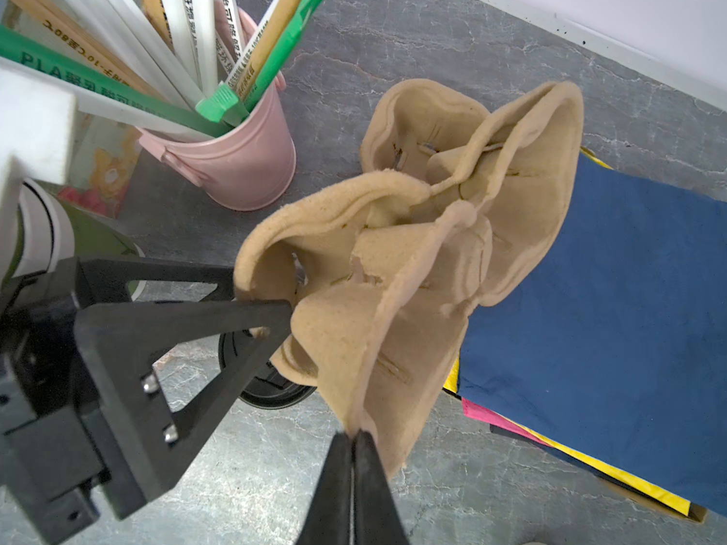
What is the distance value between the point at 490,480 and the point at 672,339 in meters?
0.17

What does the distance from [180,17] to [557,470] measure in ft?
1.37

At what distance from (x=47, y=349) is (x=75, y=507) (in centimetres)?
5.1

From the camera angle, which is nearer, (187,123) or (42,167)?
(42,167)

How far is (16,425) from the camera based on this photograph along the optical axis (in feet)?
0.29

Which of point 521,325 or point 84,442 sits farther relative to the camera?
point 521,325

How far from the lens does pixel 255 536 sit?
0.26 metres

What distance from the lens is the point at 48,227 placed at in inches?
6.79

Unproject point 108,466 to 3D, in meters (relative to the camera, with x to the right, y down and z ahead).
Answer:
(-0.083, 0.059, 0.103)

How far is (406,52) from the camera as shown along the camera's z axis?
32.6cm

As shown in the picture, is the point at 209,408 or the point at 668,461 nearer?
the point at 209,408

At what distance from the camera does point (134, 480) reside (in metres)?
0.11

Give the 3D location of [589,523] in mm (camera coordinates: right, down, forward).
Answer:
(186, 195, 283)

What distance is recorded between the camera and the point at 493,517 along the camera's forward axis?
0.912 ft

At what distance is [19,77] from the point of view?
95 millimetres

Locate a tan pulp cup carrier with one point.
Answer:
(408, 267)

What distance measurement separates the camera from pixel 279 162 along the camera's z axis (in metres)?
0.26

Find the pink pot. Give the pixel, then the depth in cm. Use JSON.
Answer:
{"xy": [242, 162], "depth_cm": 21.8}

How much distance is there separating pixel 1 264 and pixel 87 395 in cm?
5.7
